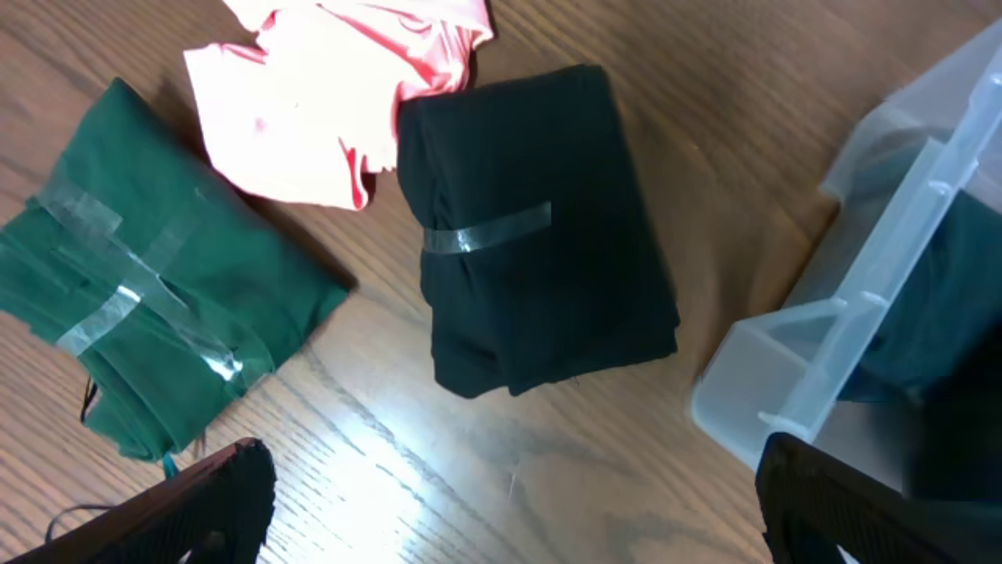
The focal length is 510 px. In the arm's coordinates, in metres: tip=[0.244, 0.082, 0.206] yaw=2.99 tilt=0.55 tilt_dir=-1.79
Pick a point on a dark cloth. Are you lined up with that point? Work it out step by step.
Dark cloth: pixel (551, 303)
Spot straight below the gripper: (488, 377)
Offset right in the picture: about 0.032 m
Offset up in the picture: about 0.039 m
Picture right, in the arm's axes = (cos(yaw), sin(yaw)) = (cos(2.99), sin(2.99)) = (-0.989, 0.151)
Picture up, in the arm's axes = (-sin(yaw), cos(yaw)) = (-0.151, -0.989)
Move = offset right * picture right + offset up * picture up = 0.032 * (-0.989, 0.151) + 0.039 * (-0.151, -0.989) = (-0.038, -0.034) m
New position = tip + move = (0.244, 0.082) + (-0.038, -0.034) = (0.206, 0.048) m
Distance to move = sqrt((-0.038)^2 + (-0.034)^2) = 0.051 m
Lined up (within 0.02 m)? 0.051 >= 0.02, so no
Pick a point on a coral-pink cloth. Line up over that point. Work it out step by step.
Coral-pink cloth: pixel (298, 99)
Spot straight below the gripper: (488, 377)
Offset right in the picture: about -0.113 m
Offset up in the picture: about 0.159 m
Picture right, in the arm's axes = (cos(yaw), sin(yaw)) = (cos(2.99), sin(2.99)) = (-0.989, 0.151)
Picture up, in the arm's axes = (-sin(yaw), cos(yaw)) = (-0.151, -0.989)
Move = offset right * picture right + offset up * picture up = -0.113 * (-0.989, 0.151) + 0.159 * (-0.151, -0.989) = (0.088, -0.174) m
New position = tip + move = (0.244, 0.082) + (0.088, -0.174) = (0.332, -0.092) m
Distance to move = sqrt(0.088^2 + (-0.174)^2) = 0.195 m
Lined up before moving (within 0.02 m)? 0.195 >= 0.02, so no
